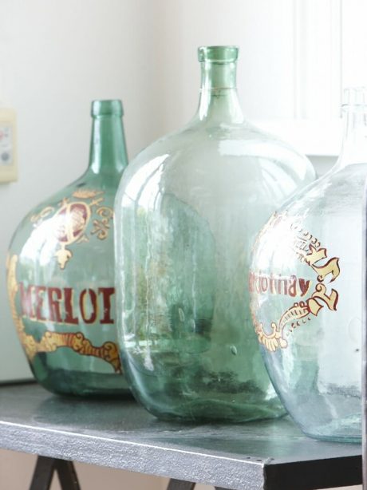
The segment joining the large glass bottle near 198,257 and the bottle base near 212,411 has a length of twenty centimetres.
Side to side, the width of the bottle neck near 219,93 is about five centimetres.
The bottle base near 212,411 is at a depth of two hundred thirteen centimetres.
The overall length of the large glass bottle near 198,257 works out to forty-seven centimetres.
